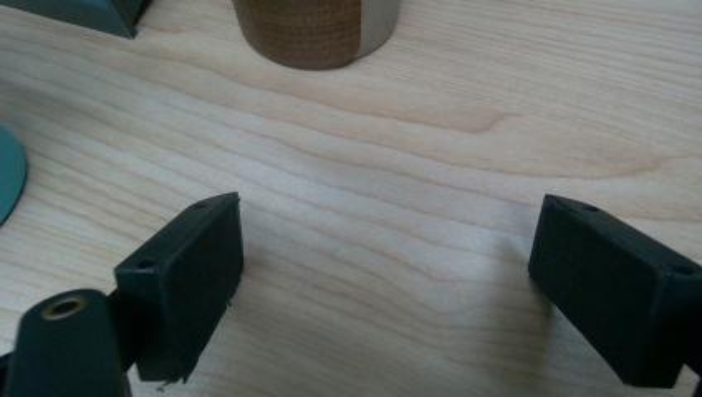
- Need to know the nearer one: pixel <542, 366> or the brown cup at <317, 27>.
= pixel <542, 366>
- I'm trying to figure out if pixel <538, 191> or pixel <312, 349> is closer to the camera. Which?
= pixel <312, 349>
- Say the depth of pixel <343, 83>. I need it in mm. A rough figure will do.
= 133
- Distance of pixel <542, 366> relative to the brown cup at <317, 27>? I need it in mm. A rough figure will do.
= 119
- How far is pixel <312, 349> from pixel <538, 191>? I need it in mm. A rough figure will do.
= 83
